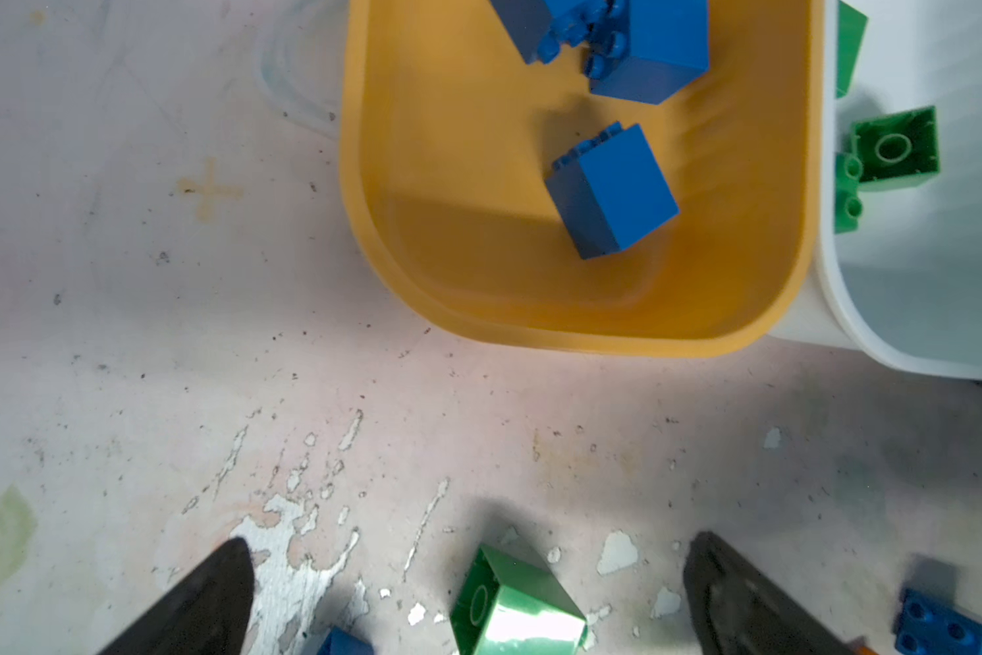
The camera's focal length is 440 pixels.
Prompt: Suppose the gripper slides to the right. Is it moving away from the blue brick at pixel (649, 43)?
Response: no

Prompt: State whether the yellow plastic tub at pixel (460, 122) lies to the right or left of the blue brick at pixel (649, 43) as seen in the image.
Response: left

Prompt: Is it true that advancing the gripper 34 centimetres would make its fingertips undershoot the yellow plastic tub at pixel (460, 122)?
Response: no

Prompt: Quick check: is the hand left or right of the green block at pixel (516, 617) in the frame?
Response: left

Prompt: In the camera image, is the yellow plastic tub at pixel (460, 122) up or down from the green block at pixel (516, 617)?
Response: up

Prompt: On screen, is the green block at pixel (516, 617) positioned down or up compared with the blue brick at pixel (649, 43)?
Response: down

